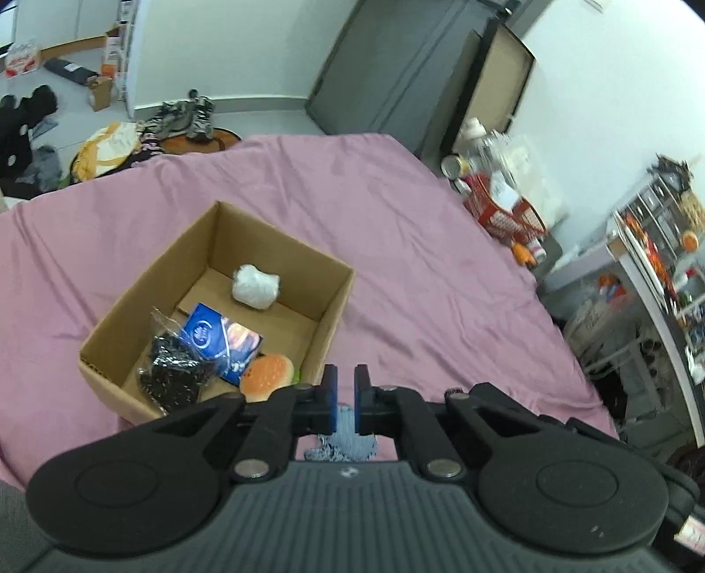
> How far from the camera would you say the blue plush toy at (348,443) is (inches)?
10.8
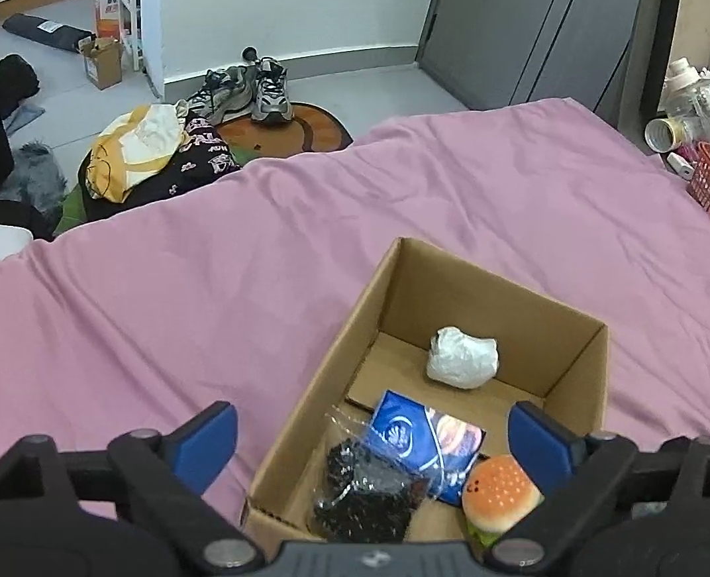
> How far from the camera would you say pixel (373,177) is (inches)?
18.1
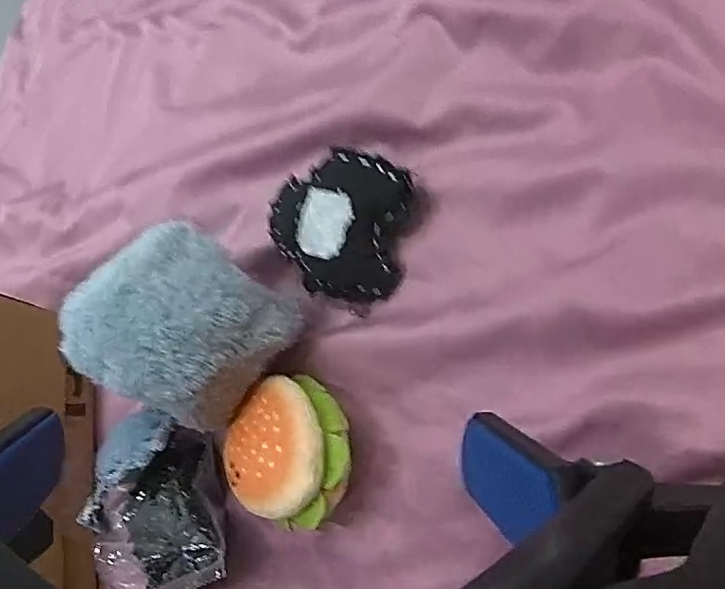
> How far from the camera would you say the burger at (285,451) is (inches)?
8.9
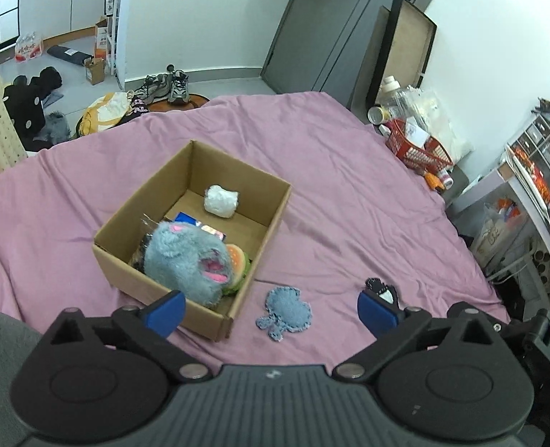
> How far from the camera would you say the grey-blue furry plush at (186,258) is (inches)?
8.9
